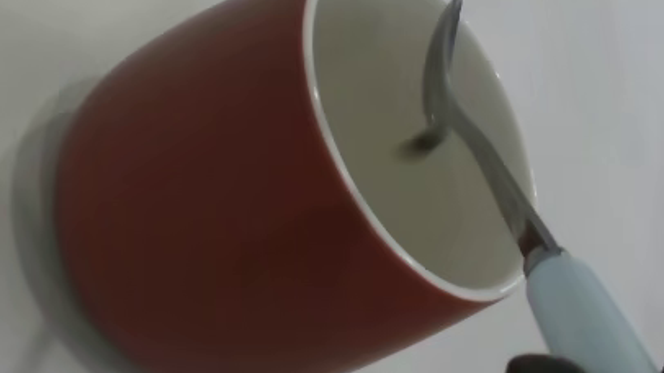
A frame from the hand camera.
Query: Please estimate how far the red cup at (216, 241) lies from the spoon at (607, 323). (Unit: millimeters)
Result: ~88 millimeters
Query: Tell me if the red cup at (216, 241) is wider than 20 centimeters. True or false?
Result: false
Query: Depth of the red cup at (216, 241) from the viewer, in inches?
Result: ~7.9 inches
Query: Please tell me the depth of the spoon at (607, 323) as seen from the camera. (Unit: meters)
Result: ~0.127 meters
